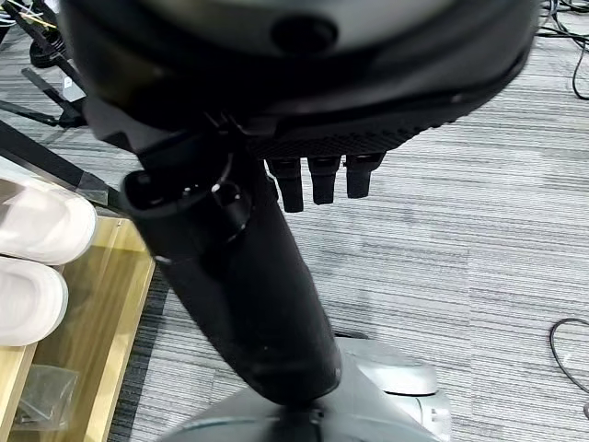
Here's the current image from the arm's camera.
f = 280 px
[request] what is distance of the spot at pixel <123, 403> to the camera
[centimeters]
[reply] 55.0 centimeters
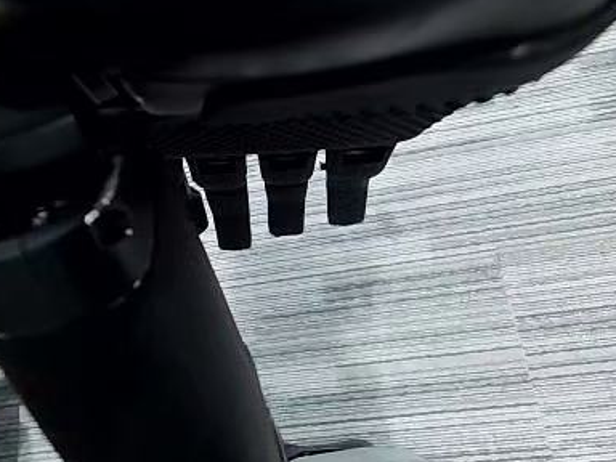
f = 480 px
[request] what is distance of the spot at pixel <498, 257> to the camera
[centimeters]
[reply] 62.8 centimeters
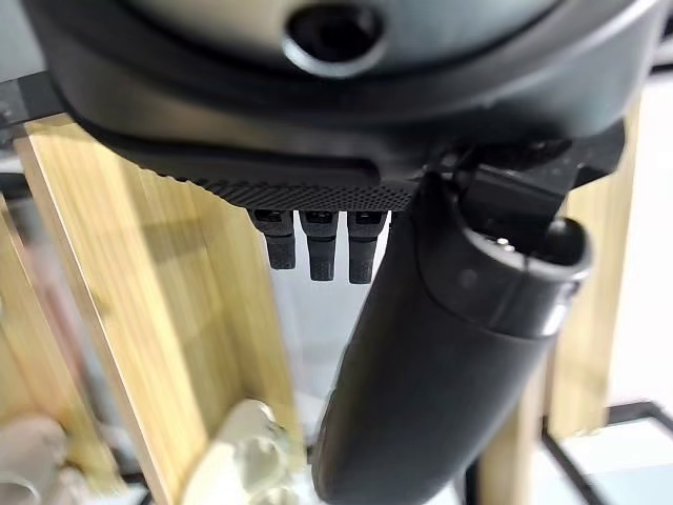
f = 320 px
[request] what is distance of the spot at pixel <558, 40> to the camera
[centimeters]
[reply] 3.9 centimeters
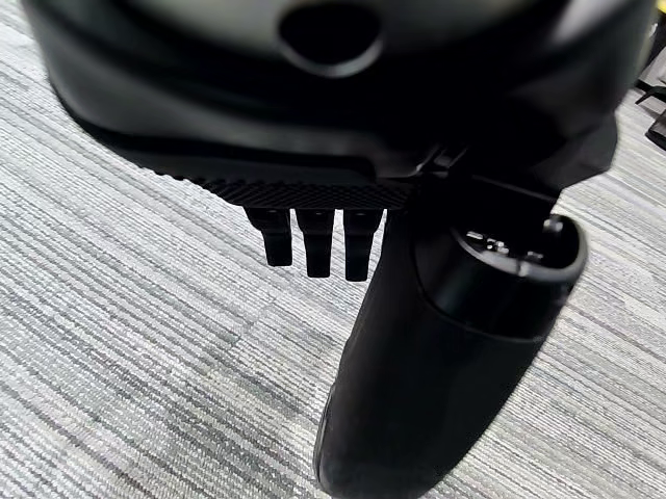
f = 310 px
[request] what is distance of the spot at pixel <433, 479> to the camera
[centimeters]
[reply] 7.6 centimeters
